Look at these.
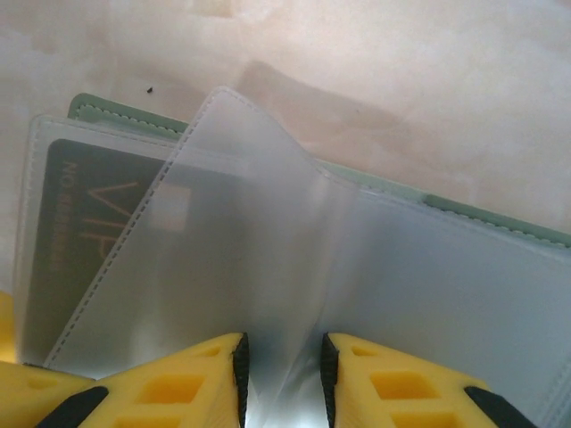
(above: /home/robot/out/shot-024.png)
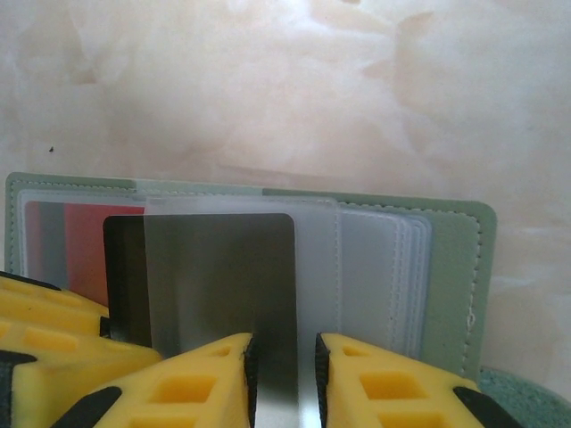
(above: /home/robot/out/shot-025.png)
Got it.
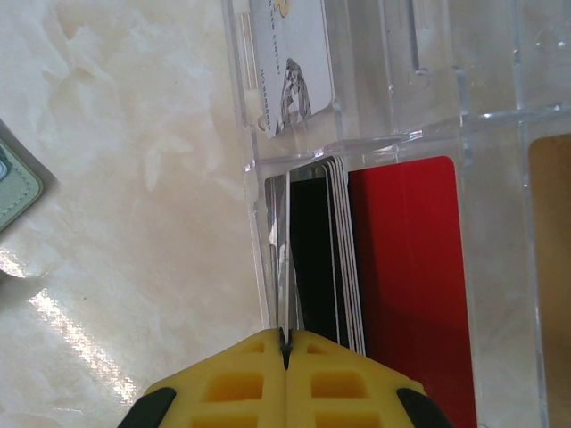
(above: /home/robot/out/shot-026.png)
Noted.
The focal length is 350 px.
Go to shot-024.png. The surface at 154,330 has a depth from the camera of 9.5 centimeters.
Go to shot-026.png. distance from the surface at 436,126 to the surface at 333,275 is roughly 9.7 centimeters
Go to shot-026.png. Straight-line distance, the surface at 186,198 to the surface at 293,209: 5.8 centimeters.
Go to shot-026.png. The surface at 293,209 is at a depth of 11.4 centimeters.
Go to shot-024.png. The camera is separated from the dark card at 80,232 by 10.5 centimeters.
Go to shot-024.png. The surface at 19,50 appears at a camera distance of 10.7 centimeters.
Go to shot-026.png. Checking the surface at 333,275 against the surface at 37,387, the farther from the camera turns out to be the surface at 37,387.
